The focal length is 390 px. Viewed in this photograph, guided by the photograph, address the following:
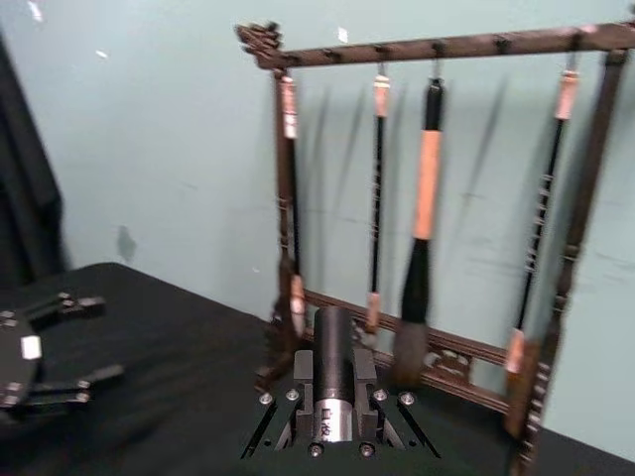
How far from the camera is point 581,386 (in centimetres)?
33.9

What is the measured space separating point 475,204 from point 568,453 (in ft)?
0.772

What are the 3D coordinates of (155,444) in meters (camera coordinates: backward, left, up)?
(-0.366, 0.151, -0.195)

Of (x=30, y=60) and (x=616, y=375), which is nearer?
(x=616, y=375)

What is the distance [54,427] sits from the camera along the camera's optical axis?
0.386 m

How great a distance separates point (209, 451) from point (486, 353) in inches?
10.31

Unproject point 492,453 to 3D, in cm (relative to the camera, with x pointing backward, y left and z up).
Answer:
(-34.5, -15.8, -19.2)

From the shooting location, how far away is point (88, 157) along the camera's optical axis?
0.725 m

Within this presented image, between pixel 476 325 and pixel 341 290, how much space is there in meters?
0.154

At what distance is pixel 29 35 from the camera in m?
0.713

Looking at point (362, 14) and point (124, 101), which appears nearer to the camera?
point (362, 14)

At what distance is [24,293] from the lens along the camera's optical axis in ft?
2.163

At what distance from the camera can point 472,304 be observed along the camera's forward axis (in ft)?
1.232

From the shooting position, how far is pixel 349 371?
152 mm

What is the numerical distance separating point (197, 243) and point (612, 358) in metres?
0.522

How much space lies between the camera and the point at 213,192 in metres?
0.548

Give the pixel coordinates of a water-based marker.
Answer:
(332, 372)
